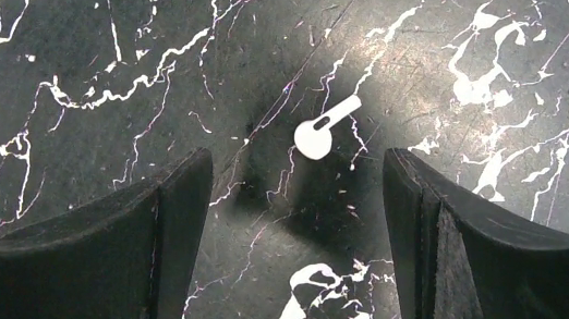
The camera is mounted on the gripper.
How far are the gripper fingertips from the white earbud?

4 cm, roughly.

